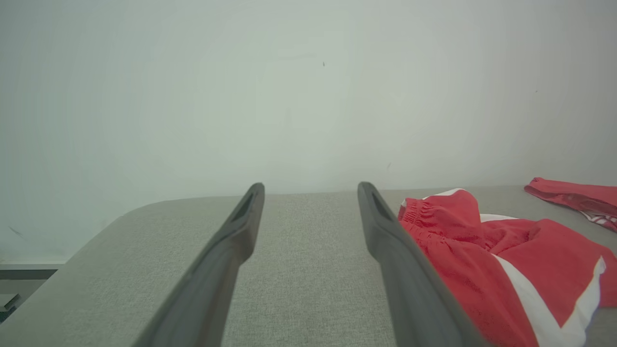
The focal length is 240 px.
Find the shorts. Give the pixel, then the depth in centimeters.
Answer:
(487,256), 19.7 centimeters

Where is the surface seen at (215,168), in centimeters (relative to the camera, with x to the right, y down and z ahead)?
(-23.8, -3.8, 58.7)

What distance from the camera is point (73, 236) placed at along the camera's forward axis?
0.630 meters

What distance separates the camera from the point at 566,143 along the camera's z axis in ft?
2.089

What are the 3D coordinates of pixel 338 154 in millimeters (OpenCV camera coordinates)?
(75, -74, 599)

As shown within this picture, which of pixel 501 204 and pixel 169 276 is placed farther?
pixel 501 204

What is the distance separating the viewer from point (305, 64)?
1.683 feet

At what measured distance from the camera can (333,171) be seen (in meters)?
0.615

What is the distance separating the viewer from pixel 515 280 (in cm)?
18.1

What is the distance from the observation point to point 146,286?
26.1 cm

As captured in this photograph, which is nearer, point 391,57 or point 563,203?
point 563,203

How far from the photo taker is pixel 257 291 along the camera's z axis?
0.812 ft

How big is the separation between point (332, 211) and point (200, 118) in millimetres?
386

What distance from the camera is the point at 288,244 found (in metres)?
0.314

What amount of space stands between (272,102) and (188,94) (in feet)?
0.622

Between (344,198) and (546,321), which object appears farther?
(344,198)

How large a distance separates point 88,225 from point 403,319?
85.2cm

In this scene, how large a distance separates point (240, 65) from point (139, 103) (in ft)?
0.816
